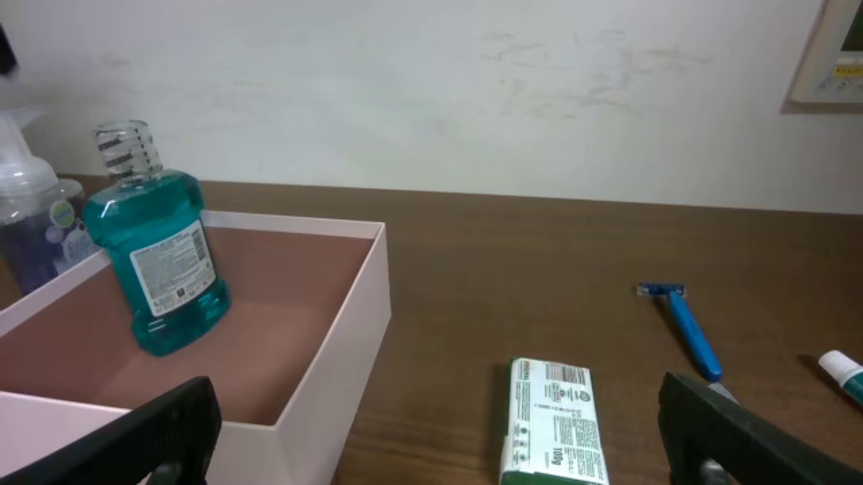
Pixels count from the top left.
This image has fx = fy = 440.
How far is the blue Listerine mouthwash bottle at (142, 214) from where the fingertips are? Roughly is fine.
29 centimeters

